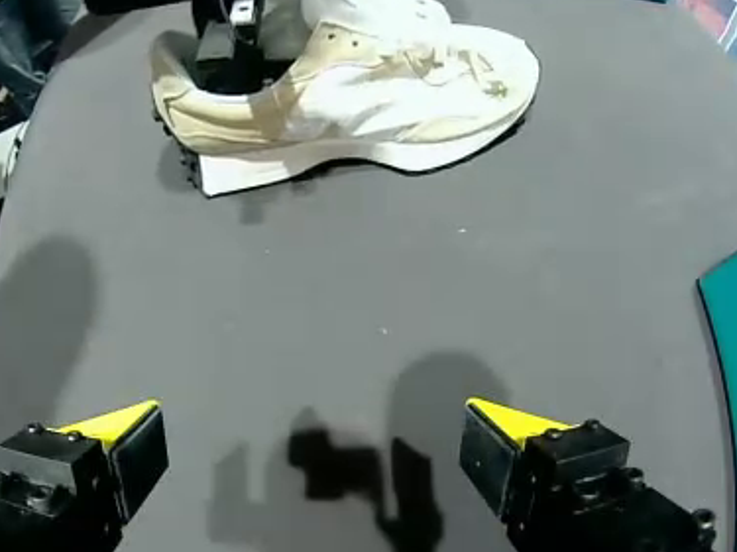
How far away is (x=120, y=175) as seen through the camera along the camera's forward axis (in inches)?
12.12

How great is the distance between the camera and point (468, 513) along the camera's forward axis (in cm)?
21.5

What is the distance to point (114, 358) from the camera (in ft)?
0.820

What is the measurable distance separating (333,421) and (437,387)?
6.5 centimetres

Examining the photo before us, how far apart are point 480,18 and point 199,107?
0.323 meters

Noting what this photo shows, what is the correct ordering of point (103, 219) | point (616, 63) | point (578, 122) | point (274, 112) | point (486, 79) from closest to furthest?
1. point (274, 112)
2. point (486, 79)
3. point (103, 219)
4. point (578, 122)
5. point (616, 63)

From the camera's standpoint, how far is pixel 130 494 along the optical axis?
7.9 cm

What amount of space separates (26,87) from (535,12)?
1.283m

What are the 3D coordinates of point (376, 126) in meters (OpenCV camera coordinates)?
(0.007, -0.097, 0.261)

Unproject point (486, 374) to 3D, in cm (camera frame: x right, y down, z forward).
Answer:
(7.4, 6.1, 24.7)

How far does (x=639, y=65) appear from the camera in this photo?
35.7cm

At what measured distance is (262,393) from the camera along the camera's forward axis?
24.4 centimetres

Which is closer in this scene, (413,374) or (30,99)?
(413,374)

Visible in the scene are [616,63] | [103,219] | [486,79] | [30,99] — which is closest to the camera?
[486,79]

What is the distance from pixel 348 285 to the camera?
0.269m

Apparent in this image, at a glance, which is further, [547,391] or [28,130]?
[28,130]

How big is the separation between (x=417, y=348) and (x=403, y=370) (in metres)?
0.016

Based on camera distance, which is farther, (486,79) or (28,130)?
(28,130)

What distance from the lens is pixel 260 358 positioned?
0.825 ft

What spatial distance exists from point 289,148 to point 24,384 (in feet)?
0.920

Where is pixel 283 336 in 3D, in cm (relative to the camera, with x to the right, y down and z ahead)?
(-5.3, 3.9, 25.7)

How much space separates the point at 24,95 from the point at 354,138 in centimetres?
122.6

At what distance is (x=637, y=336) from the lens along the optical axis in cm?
25.1
